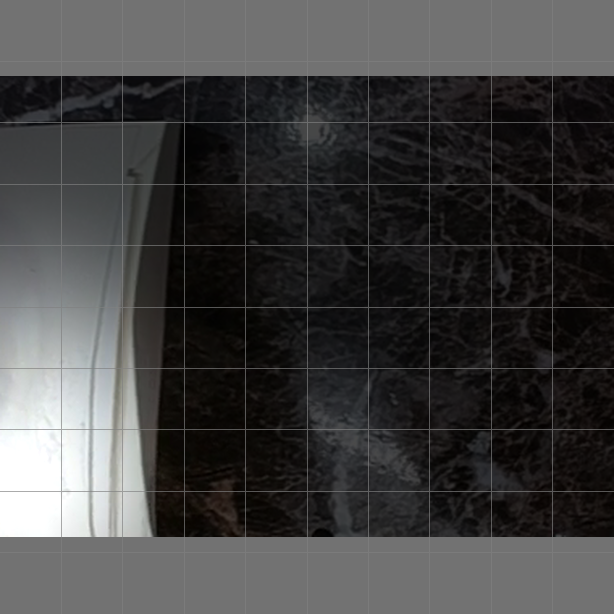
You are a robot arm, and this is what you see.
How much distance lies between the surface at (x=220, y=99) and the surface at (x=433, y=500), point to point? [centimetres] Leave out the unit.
12.1
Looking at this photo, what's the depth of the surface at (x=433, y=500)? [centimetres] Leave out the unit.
13.0
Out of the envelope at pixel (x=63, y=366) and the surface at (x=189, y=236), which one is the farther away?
envelope at pixel (x=63, y=366)
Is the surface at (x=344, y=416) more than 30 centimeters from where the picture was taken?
no
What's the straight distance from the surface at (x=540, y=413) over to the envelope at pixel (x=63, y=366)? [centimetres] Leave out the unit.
15.2
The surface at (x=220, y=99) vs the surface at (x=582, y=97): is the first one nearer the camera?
no
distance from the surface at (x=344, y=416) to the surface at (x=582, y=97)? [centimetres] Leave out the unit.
9.5
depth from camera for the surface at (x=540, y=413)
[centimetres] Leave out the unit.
11.8
